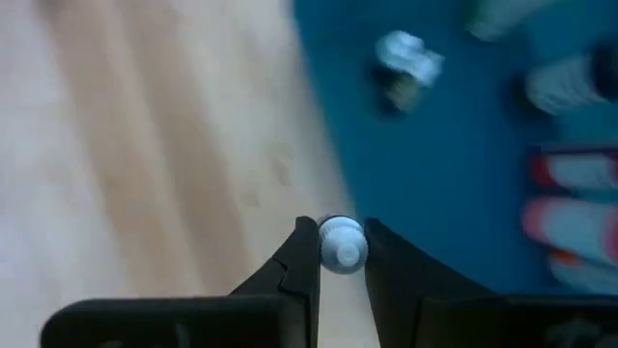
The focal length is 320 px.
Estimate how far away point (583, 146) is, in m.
0.206
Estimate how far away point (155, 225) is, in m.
0.212
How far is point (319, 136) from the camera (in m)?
0.221
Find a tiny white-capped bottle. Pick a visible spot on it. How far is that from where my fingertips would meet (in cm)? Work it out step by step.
Where the fingertips would meet: at (340, 229), depth: about 10.9 cm
Tiny white-capped bottle: at (344, 249), depth: about 8.9 cm
Forward = object depth - fingertip depth = 8.9 - 10.9 = -2.0 cm
Right of the fingertips: about -0.1 cm
Down from the fingertips: about 0.2 cm
Total distance = sqrt(forward^2 + right^2 + down^2) = sqrt((-2.0)^2 + (-0.1)^2 + 0.2^2) = 2.0 cm
